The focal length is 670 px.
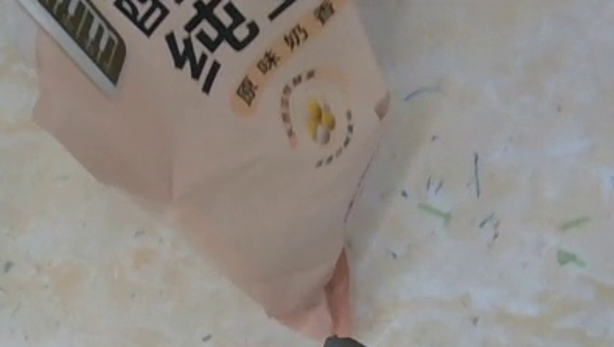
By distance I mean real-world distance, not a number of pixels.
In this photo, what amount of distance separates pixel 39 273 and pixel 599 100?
12.78 inches

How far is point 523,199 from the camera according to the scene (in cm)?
38.6

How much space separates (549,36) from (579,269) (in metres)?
0.13

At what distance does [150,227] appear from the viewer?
0.39 meters

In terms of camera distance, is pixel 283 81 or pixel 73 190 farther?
pixel 73 190

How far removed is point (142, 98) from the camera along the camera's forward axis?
0.687 feet

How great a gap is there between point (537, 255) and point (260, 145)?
0.20 m

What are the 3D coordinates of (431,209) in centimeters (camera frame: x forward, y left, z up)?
(38.5, -6.5, -2.0)

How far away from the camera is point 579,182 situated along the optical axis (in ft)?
1.27

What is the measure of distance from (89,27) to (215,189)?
0.262 feet

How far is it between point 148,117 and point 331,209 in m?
0.11

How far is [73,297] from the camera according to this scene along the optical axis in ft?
1.22

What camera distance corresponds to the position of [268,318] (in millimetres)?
369

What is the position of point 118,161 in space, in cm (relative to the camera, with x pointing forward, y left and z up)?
(21.3, 6.1, 0.4)

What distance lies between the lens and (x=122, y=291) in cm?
37.4

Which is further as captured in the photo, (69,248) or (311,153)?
(69,248)

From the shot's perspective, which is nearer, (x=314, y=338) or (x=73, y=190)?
(x=314, y=338)

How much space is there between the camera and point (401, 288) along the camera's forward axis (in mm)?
373

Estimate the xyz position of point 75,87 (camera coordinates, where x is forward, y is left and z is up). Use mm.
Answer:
(191, 67, 25)

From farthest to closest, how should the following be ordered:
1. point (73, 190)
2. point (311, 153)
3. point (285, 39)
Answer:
point (73, 190)
point (311, 153)
point (285, 39)

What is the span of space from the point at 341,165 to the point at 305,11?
7.1 cm

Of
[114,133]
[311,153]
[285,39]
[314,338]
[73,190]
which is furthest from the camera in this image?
[73,190]

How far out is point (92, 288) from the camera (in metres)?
0.38
